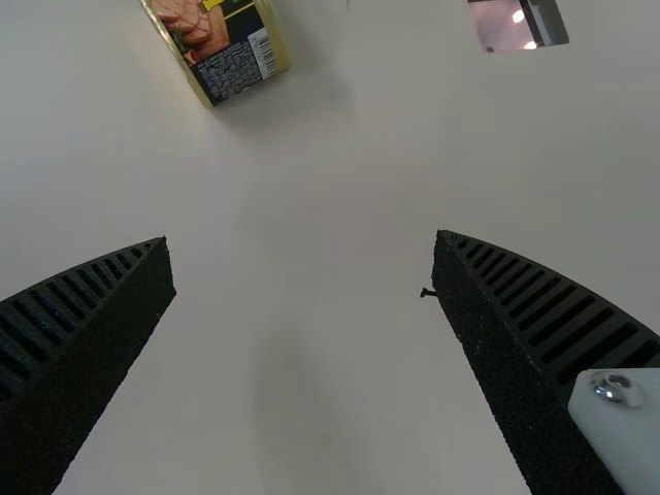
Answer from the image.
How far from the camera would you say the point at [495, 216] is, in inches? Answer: 8.0
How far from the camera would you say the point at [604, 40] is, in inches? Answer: 9.0
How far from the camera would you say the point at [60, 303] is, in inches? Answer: 3.3
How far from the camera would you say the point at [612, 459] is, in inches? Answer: 2.1
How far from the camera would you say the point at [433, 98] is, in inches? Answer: 8.7
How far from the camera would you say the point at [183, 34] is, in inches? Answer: 7.0
